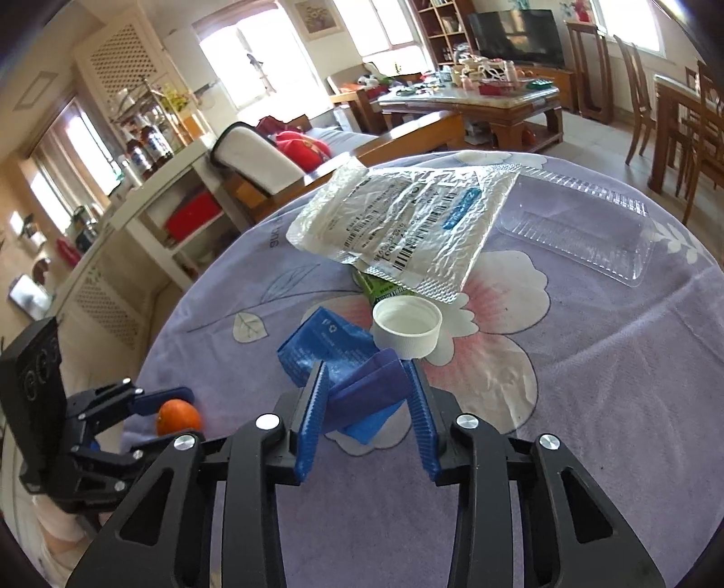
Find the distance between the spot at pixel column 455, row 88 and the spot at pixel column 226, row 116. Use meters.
roughly 2.348 m

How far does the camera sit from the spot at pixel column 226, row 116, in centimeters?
roughly 228.1 cm

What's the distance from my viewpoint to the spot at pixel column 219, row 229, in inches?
roughly 46.6 in

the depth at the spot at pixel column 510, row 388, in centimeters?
roughly 11.8 cm

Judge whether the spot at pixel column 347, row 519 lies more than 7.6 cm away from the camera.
yes

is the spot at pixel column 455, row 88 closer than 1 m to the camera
no

